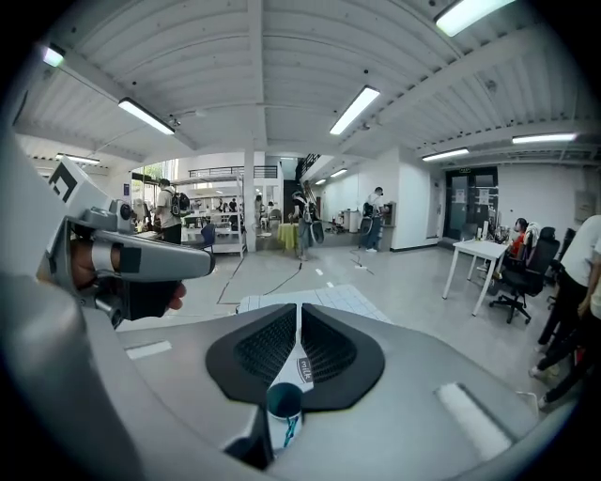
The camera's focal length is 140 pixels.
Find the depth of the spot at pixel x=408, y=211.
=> 323.2 cm
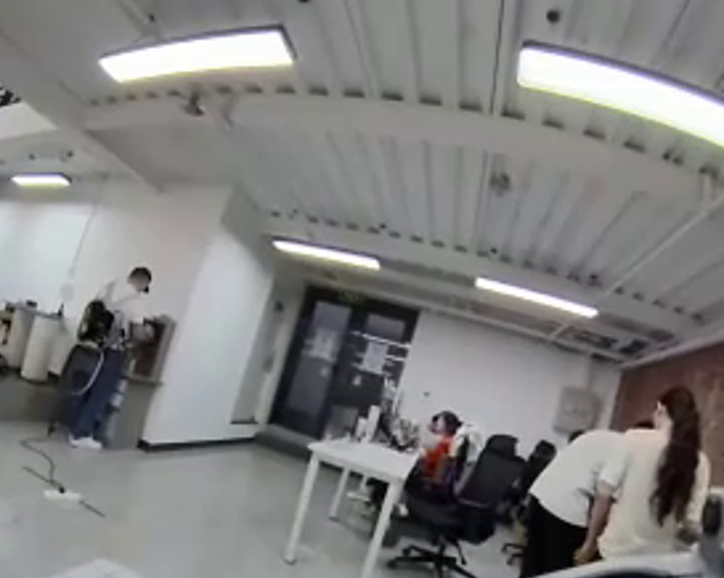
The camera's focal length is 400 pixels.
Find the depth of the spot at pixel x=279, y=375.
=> 491.8 cm
